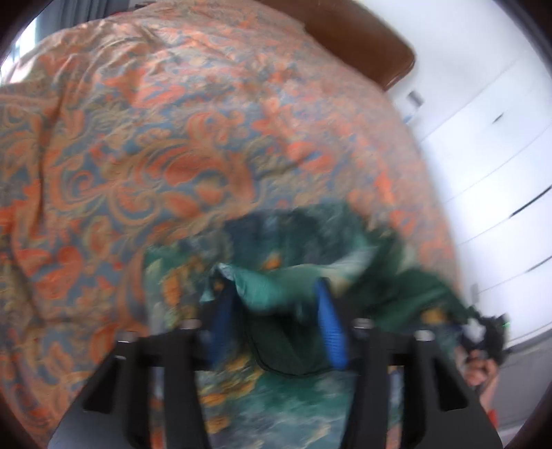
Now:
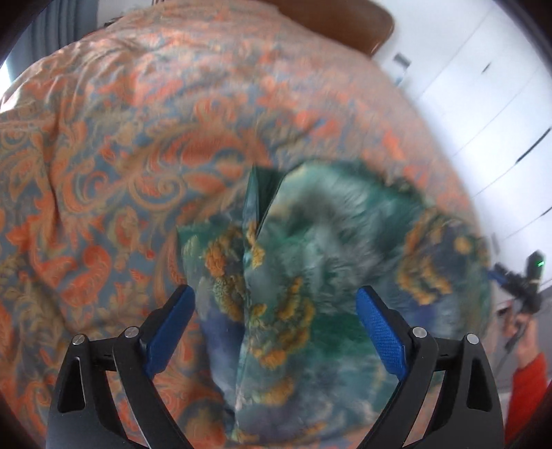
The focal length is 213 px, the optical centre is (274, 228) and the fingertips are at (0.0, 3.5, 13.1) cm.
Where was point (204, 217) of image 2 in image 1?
[173, 240]
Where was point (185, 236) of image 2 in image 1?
[151, 256]
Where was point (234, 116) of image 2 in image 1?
[225, 138]
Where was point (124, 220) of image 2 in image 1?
[99, 227]
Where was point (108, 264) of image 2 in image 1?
[79, 267]
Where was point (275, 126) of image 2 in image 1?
[265, 154]
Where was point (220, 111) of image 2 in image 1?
[213, 130]
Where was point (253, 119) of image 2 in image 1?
[244, 143]
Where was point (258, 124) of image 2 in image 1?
[249, 149]
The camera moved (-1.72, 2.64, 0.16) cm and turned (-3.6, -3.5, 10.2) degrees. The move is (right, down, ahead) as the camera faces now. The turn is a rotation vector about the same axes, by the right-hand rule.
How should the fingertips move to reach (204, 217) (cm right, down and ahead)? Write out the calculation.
Same point in image 1: (173, 240)
Lens distortion: too large to triangulate
Depth by eye ≈ 20.3 cm
Right of the camera ≈ -6.9 cm
Down from the camera ≈ -1.0 cm
From the fingertips = (right, down, depth) - fingertips = (-6.9, -1.0, 20.3) - (0.0, 3.5, 13.1) = (-6.9, -4.5, 7.2) cm
Between the fingers? no
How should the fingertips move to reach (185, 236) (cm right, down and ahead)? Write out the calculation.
Same point in image 1: (151, 256)
Lens distortion: too large to triangulate
Depth by eye ≈ 17.9 cm
Right of the camera ≈ -7.9 cm
Down from the camera ≈ 0.7 cm
From the fingertips = (right, down, depth) - fingertips = (-7.9, 0.7, 17.9) - (0.0, 3.5, 13.1) = (-7.9, -2.8, 4.8) cm
Between the fingers? no
